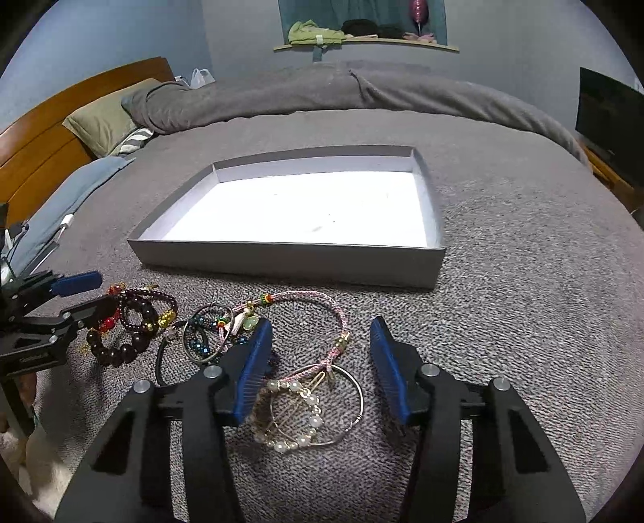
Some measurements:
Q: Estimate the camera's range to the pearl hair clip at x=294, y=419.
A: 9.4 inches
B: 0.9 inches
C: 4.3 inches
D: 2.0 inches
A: C
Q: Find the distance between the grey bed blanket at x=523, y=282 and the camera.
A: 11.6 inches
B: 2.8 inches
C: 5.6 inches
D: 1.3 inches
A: C
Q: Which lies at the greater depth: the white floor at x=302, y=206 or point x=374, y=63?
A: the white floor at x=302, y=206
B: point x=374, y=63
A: B
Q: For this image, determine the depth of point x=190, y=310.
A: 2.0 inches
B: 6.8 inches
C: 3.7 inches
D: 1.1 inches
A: B
